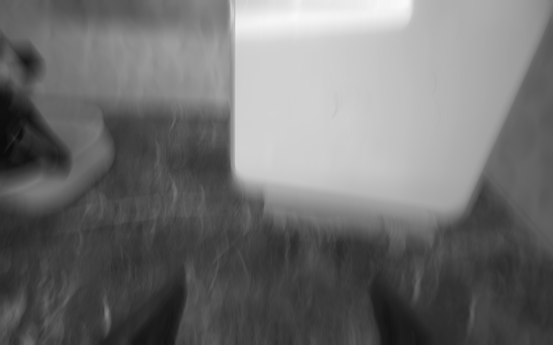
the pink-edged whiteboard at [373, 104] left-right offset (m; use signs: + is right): 0.101
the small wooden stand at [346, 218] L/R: right
